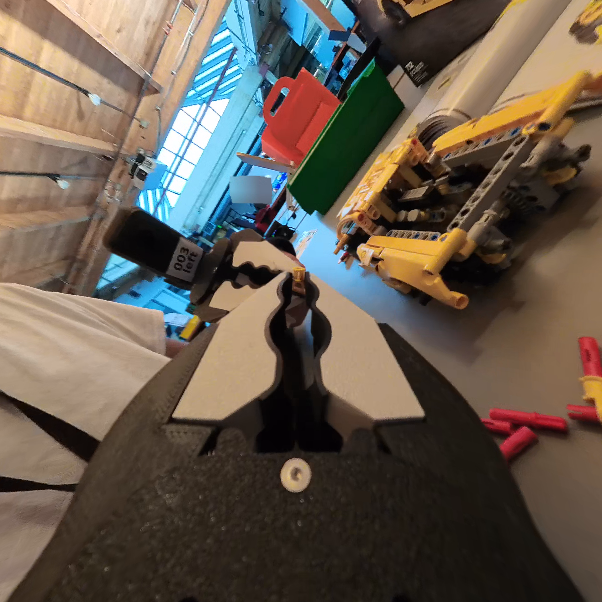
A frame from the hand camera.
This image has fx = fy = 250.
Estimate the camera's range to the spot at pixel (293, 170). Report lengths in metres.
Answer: 1.028 metres.
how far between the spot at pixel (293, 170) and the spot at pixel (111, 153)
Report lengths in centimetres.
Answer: 467.6 centimetres.
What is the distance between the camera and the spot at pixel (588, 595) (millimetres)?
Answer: 70 millimetres.
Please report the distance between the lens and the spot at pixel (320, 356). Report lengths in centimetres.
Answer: 8.1 centimetres.
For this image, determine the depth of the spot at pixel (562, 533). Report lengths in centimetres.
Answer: 8.0 centimetres.
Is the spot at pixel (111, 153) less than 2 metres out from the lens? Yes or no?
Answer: No.
